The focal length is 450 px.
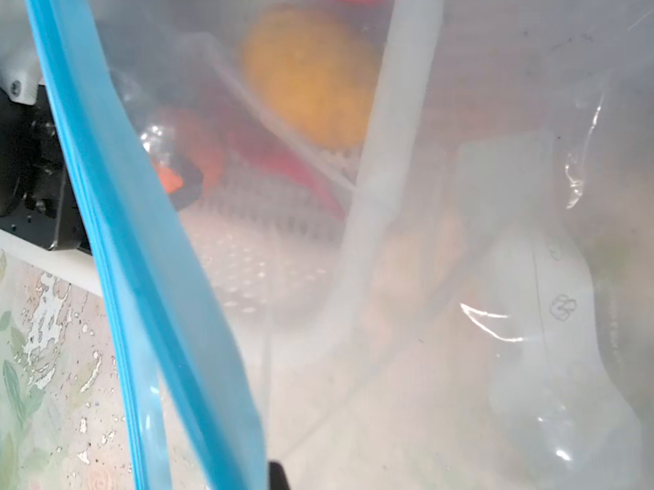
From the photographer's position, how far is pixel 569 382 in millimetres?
233

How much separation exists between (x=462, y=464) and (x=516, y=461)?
2.5 centimetres

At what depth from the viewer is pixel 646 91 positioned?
22.7cm

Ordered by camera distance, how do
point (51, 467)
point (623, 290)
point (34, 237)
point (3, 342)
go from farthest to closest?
point (3, 342), point (51, 467), point (623, 290), point (34, 237)

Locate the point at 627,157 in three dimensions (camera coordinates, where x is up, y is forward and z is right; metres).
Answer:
(0.038, 0.229, 0.133)

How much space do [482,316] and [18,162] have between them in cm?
22.6

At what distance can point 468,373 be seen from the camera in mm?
250

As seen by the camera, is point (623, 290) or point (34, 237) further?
point (623, 290)

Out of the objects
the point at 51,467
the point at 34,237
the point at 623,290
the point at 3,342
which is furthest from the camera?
the point at 3,342

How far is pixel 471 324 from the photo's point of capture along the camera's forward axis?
0.820 ft

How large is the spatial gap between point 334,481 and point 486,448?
0.288ft

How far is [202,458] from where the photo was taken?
0.07m

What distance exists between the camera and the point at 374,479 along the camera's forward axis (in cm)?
26.7

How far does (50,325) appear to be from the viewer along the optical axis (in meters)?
0.39

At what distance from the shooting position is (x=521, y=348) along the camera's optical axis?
241 millimetres

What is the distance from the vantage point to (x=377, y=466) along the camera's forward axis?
0.27 meters

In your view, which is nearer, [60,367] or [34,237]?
[34,237]

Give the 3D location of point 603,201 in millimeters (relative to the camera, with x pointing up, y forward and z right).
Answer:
(20, 231, 124)

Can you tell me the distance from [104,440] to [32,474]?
11.1cm

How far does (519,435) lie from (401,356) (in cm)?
6.3

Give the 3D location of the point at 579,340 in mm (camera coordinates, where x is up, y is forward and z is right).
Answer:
(-41, 232, 113)

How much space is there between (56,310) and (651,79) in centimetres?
44.5
